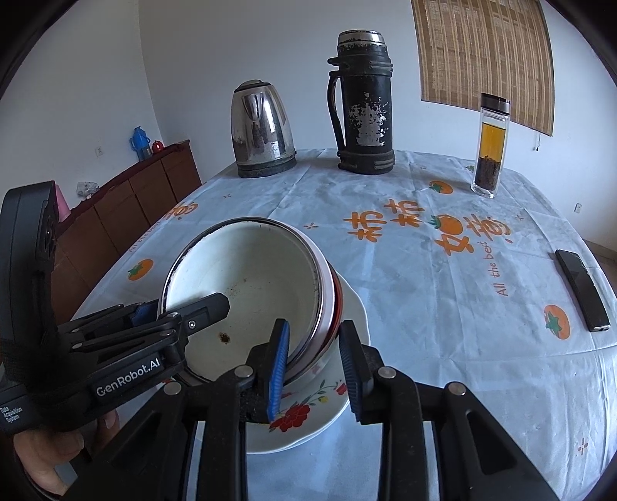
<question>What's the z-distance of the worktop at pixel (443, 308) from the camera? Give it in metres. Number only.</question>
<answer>0.213</answer>
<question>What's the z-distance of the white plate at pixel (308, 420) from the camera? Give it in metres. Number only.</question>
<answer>0.121</answer>
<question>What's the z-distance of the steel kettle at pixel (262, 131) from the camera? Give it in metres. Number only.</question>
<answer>0.492</answer>
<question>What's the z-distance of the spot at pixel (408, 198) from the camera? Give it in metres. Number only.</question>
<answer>0.385</answer>
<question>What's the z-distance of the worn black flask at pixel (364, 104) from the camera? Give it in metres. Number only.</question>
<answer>0.383</answer>
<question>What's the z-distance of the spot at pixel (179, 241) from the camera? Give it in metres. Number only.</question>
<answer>0.368</answer>
